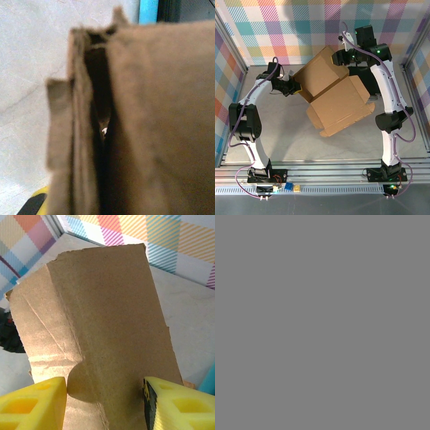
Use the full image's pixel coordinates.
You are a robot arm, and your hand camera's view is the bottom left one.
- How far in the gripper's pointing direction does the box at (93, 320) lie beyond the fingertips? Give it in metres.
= 0.009
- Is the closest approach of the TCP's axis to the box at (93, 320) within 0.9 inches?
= no
